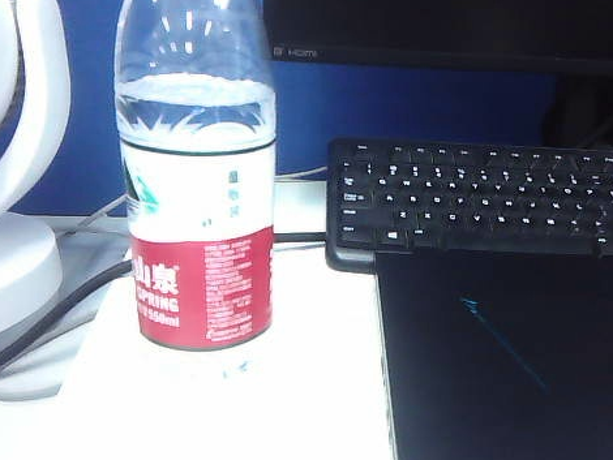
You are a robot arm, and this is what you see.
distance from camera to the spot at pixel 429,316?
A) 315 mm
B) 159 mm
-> A) 315 mm
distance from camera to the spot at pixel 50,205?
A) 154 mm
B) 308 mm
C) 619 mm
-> C) 619 mm
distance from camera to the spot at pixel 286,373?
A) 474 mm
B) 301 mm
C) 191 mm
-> B) 301 mm
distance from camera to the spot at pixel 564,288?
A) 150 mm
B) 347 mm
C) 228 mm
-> B) 347 mm
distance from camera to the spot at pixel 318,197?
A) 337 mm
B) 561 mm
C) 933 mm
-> B) 561 mm
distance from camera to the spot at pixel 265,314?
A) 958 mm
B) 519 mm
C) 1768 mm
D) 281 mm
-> D) 281 mm
